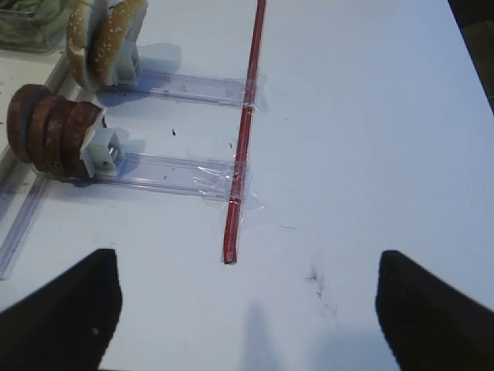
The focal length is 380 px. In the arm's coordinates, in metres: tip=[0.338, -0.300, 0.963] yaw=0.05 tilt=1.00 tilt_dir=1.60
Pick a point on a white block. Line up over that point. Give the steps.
White block: at (101, 151)
Spot straight below the gripper: (237, 366)
Offset right in the image ≈ -0.112 m
Offset up in the image ≈ 0.148 m
Image right, in the arm's axes = (cos(yaw), sin(yaw)) = (cos(0.05), sin(0.05)) = (0.999, 0.050)
Image up, in the arm's axes = (-sin(yaw), cos(yaw)) = (-0.050, 0.999)
Move = offset right · image right + offset up · image up = -0.112 · (0.999, 0.050) + 0.148 · (-0.050, 0.999) = (-0.119, 0.142) m
Goal = tip + move = (0.338, -0.300) + (-0.119, 0.142) = (0.219, -0.158) m
Length of the move = √((-0.119)² + 0.142²) = 0.185 m
Lined up to begin with (within 0.02 m)? 0.185 ≥ 0.02, so no
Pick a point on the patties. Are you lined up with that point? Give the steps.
Patties: at (50, 127)
Spot straight below the gripper: (237, 366)
Offset right in the image ≈ -0.145 m
Offset up in the image ≈ 0.151 m
Image right, in the arm's axes = (cos(yaw), sin(yaw)) = (cos(0.05), sin(0.05)) = (0.999, 0.050)
Image up, in the arm's axes = (-sin(yaw), cos(yaw)) = (-0.050, 0.999)
Move = offset right · image right + offset up · image up = -0.145 · (0.999, 0.050) + 0.151 · (-0.050, 0.999) = (-0.152, 0.144) m
Goal = tip + move = (0.338, -0.300) + (-0.152, 0.144) = (0.186, -0.156) m
Length of the move = √((-0.152)² + 0.144²) = 0.209 m
Lined up (within 0.02 m)? 0.209 ≥ 0.02, so no
